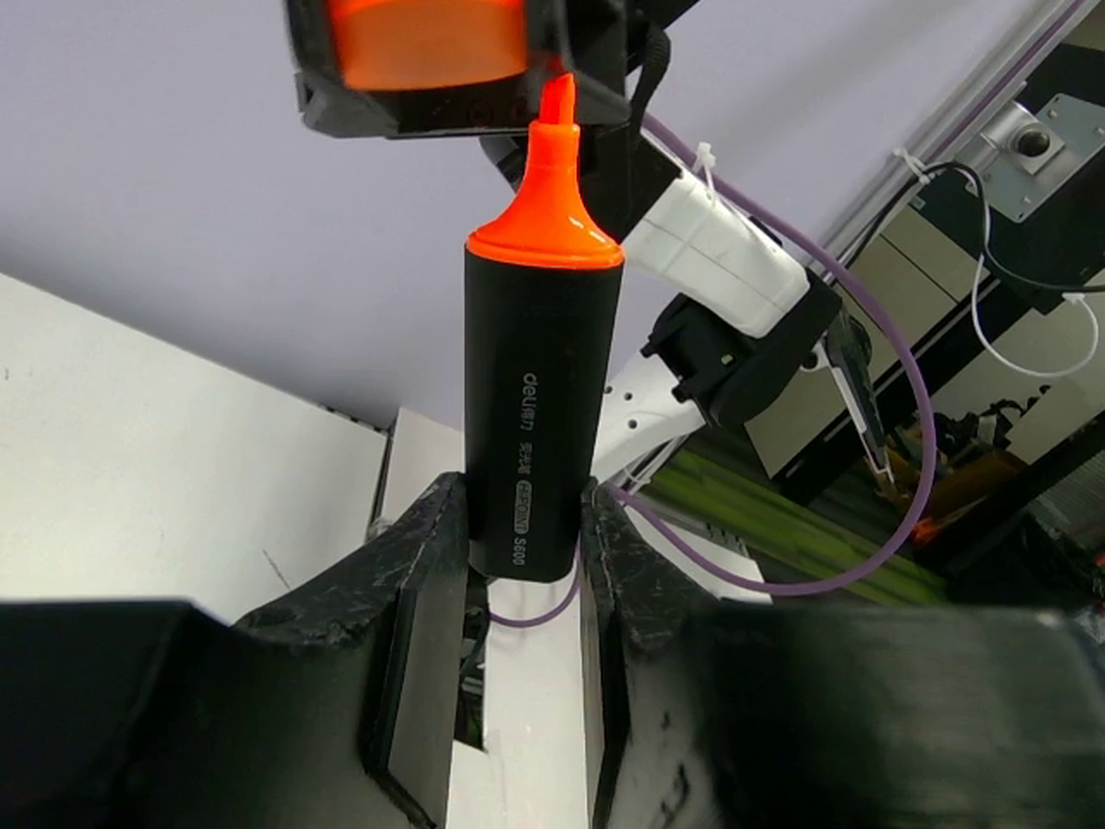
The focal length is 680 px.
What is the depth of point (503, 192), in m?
0.678
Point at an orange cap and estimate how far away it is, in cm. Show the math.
Location: (397, 44)
Endpoints: (337, 45), (525, 45)
Span in the image = 525 - 337 = 188 px
Physical span ~ 2.6 cm
Distance = focal length * physical span / span in the image = 680 * 2.6 / 188 = 9.4 cm
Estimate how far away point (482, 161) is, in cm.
65.7
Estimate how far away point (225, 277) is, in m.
0.707
